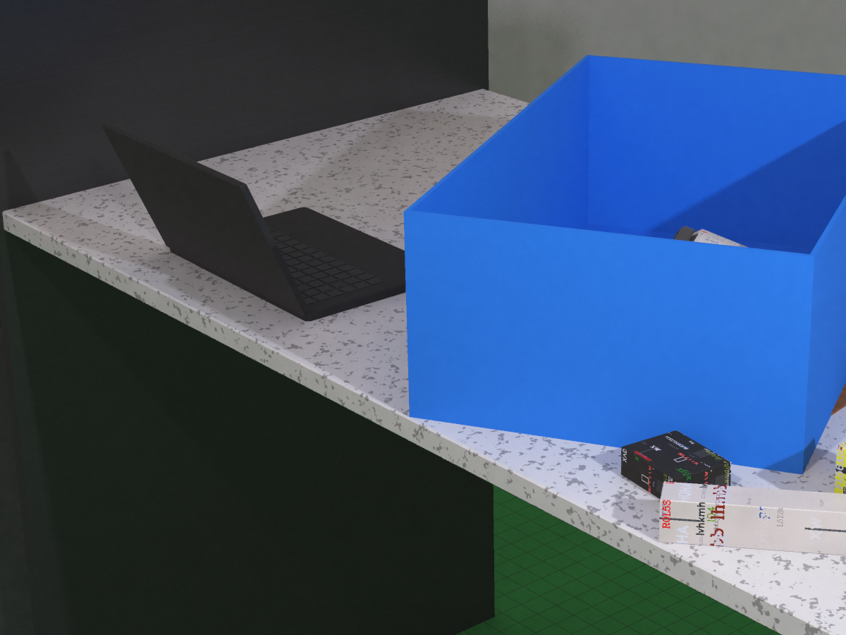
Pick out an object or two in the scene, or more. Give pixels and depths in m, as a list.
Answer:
- laptop (243,243): 2.306 m

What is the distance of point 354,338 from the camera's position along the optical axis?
226.7 centimetres

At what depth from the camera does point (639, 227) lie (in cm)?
255.9

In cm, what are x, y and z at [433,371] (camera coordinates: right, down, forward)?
(1.1, 5.4, 204.5)

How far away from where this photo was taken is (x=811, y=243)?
2483 mm

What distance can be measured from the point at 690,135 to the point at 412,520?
3.505 feet

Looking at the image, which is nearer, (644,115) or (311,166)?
(644,115)

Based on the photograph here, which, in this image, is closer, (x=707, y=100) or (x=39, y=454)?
(x=707, y=100)

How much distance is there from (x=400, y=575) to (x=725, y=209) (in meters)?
1.09

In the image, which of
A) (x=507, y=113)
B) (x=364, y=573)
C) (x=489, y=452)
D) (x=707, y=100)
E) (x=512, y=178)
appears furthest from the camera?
(x=364, y=573)

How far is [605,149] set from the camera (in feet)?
8.32

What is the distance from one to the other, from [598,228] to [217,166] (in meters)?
0.58

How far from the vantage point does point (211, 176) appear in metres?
2.24

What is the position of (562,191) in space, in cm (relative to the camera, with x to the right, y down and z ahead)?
(16.8, -15.1, 246.4)

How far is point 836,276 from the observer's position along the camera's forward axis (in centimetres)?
198.3

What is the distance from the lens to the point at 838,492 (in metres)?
1.84

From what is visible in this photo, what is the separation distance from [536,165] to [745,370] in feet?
1.70

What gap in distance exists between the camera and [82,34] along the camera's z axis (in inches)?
105.87
